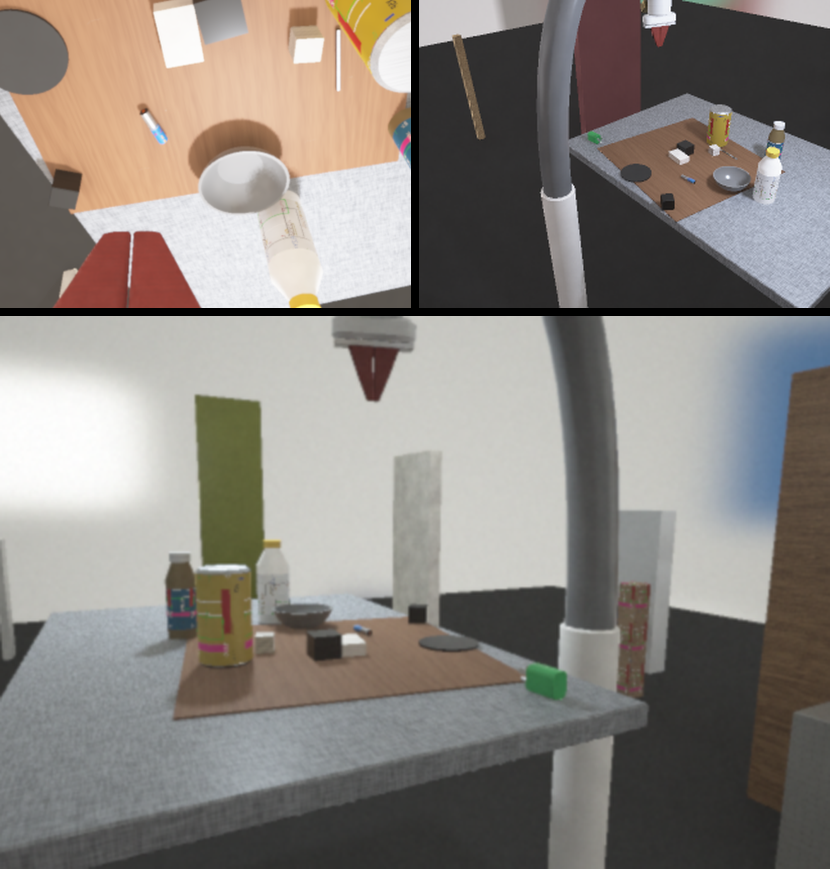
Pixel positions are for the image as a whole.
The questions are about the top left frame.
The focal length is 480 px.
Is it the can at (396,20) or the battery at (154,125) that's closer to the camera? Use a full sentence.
Depth-wise, of the can at (396,20) and the battery at (154,125), the nearer is the can.
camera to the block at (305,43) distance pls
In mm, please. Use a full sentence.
The estimated depth of the block at (305,43) from the camera is 423mm.
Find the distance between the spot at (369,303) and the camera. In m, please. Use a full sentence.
In camera coordinates, the spot at (369,303) has a depth of 2.158m.
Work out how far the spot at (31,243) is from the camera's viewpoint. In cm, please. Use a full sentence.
The z-distance from the camera to the spot at (31,243) is 172.0cm.
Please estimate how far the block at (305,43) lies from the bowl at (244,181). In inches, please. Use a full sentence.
The block at (305,43) and the bowl at (244,181) are 7.6in apart.
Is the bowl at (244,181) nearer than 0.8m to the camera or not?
Yes.
